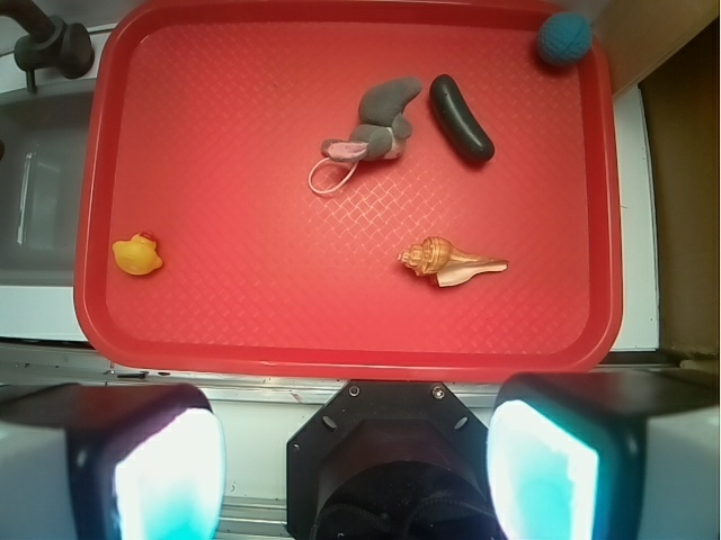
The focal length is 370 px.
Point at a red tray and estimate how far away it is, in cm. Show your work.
Position in the image: (224, 315)
Edges: (83, 191), (616, 191)
Size in the image = 616 - 83 = 533 px
Actual size ~ 43.2 cm
Distance from the camera = focal length * actual size / size in the image = 370 * 43.2 / 533 = 30.0 cm
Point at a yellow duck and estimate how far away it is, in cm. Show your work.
Position in the image: (138, 255)
Edges: (115, 263), (156, 249)
Size in the image = sqrt((156 - 115)**2 + (263 - 249)**2) = 43 px
Actual size ~ 3.4 cm
Distance from the camera = focal length * actual size / size in the image = 370 * 3.4 / 43 = 29.3 cm
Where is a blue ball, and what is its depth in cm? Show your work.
Position in the image: (564, 37)
Edges: (536, 39), (592, 39)
Size in the image = 592 - 536 = 56 px
Actual size ~ 4.4 cm
Distance from the camera = focal length * actual size / size in the image = 370 * 4.4 / 56 = 29.1 cm
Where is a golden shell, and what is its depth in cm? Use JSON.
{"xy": [447, 260], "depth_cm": 28.0}
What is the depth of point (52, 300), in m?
0.310
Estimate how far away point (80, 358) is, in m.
0.307
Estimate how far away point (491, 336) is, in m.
0.295
